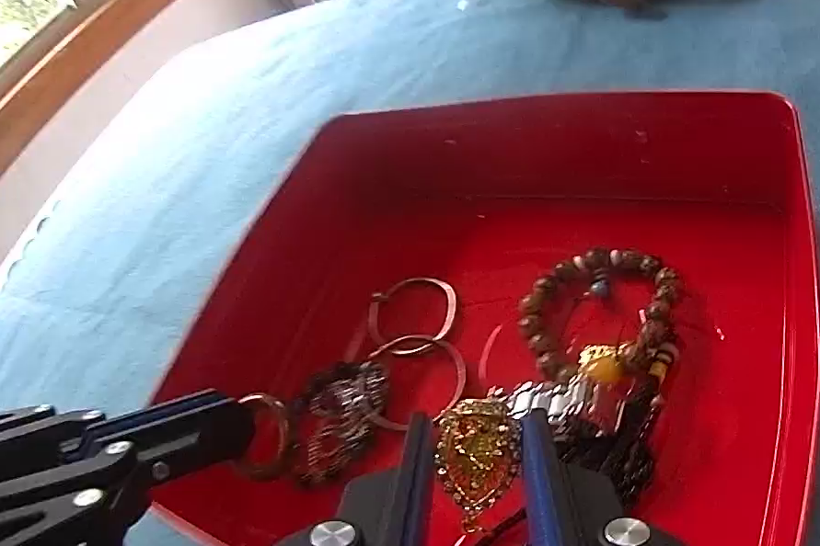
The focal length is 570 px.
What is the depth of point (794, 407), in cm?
17.6
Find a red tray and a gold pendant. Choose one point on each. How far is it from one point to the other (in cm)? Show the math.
Red tray: at (479, 198), depth ≈ 31.2 cm
Gold pendant: at (479, 446), depth ≈ 12.0 cm
Gap in the image plane ≈ 8.3 cm
Depth gap = 31.2 − 12.0 = 19.2 cm
Total distance = √(gap in the image plane² + depth gap²) = √(8.3² + 19.2²) = 20.9 cm
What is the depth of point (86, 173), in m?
0.63
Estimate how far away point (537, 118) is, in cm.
25.9
